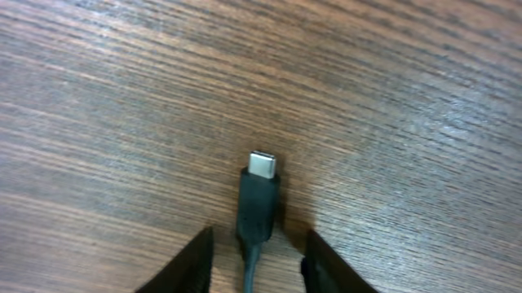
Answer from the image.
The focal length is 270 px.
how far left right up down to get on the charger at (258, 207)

Right: 0.000 m; up: 0.020 m

